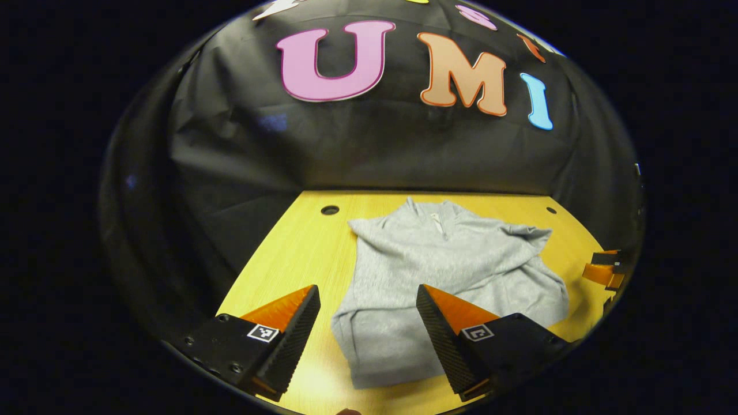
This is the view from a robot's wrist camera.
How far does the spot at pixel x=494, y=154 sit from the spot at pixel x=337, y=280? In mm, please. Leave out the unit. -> 601
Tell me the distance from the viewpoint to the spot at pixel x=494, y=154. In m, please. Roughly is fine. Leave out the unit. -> 0.47
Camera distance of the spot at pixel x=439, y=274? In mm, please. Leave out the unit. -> 235
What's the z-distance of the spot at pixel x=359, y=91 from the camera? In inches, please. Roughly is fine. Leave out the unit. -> 15
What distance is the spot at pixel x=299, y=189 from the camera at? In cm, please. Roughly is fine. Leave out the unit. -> 59
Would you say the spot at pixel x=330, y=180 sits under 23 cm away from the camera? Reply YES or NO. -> NO
